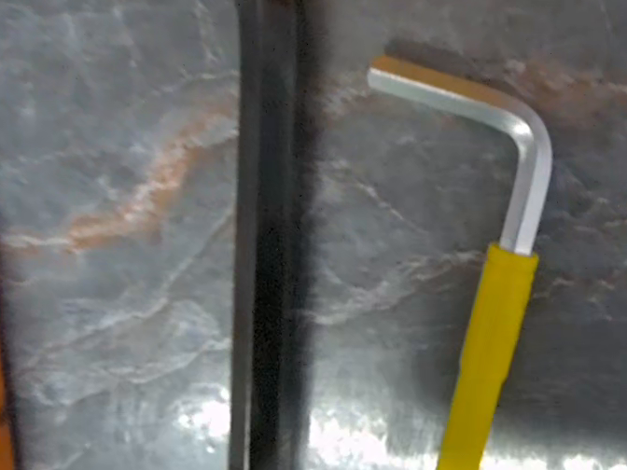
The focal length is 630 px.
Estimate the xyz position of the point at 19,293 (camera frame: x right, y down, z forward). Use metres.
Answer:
(-0.056, 0.011, 0.150)

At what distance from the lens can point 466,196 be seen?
11.7 centimetres

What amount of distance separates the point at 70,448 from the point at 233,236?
5.6 cm

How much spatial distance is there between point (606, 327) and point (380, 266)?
0.046m

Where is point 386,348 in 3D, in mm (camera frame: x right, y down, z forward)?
(15, 21, 127)

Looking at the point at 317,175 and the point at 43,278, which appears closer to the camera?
the point at 317,175

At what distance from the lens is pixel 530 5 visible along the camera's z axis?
0.355 feet

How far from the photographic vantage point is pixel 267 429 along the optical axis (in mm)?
129

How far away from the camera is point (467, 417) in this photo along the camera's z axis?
12.0cm

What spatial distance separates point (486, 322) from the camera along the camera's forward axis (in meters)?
0.116

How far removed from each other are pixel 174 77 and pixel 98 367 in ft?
0.190

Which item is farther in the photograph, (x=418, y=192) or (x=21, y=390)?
(x=21, y=390)

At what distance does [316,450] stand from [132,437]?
0.039 metres

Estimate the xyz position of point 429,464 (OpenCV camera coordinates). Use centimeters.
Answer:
(2.4, 4.4, 12.9)

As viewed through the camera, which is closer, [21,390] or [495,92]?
[495,92]

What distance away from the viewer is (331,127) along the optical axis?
0.124 metres

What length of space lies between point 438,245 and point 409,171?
15mm

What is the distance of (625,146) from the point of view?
10.6 cm

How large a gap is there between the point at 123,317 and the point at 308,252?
40 millimetres

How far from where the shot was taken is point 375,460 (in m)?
0.132

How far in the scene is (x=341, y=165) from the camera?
0.408ft
